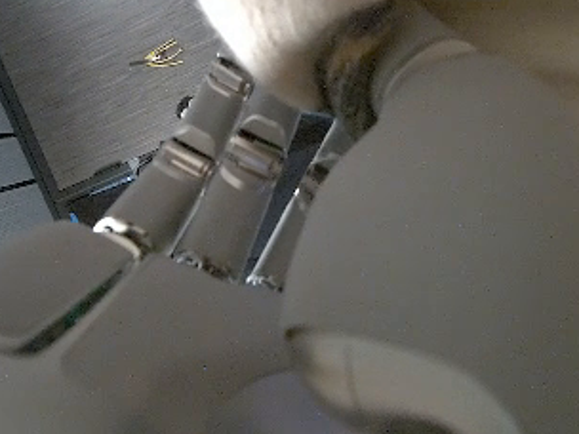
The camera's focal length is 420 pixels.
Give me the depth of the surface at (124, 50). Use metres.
~1.798m
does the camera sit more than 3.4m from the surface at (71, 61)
no
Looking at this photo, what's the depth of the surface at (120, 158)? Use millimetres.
~1882mm
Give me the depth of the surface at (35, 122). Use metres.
~1.889m
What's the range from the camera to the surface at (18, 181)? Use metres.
~1.866m
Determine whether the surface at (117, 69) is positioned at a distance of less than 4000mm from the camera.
yes
